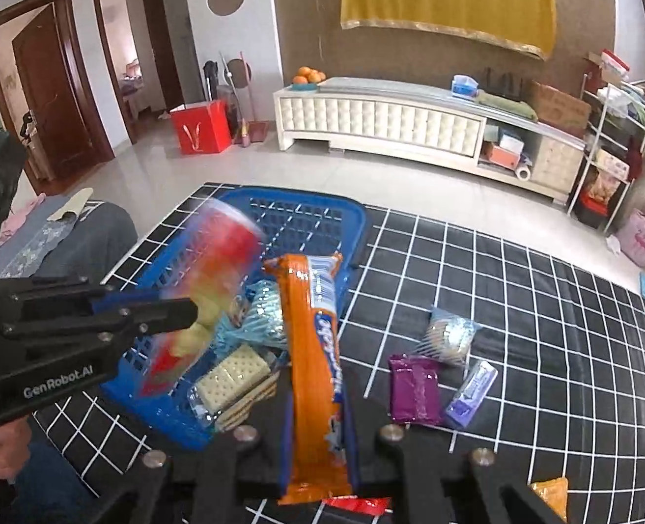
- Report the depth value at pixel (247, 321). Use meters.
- Depth: 0.301 meters.
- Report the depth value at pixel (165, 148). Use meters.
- Depth: 2.135 meters.
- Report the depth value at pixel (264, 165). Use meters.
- Depth: 1.625 meters.
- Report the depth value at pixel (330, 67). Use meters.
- Depth: 1.616 meters.
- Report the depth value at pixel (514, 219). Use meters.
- Depth: 1.196 meters.
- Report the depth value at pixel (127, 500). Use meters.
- Depth: 0.043 meters.
